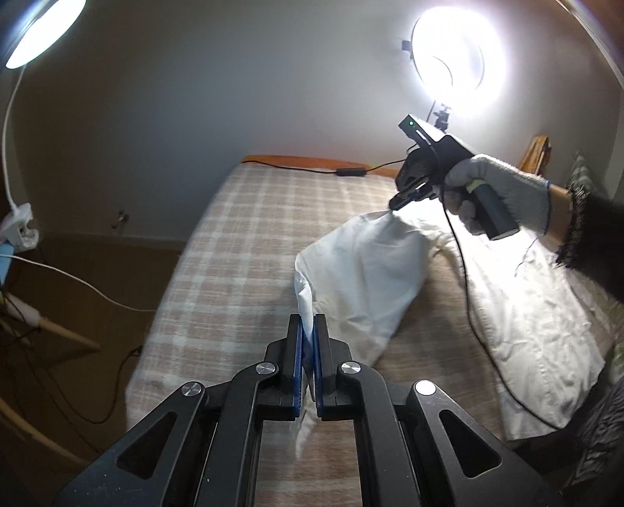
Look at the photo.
* **measured depth of pixel 377,149:** 54.2 centimeters.
* **spatial distance pixel 281,300 to pixel 224,261:** 8.8 centimeters.
* **pixel 488,257 depth estimate:** 33.2 centimeters.
* **Euclidean distance pixel 377,149 to pixel 247,192:** 35.2 centimeters.
* **distance from pixel 305,246 to pixel 488,257:** 31.8 centimeters.
* **pixel 281,300 depth from viewpoint:** 24.1 centimeters.
* **pixel 224,261 distance from lens:** 27.3 centimeters.
* **sensor-to-pixel 247,192 distance:** 40.0 centimeters.
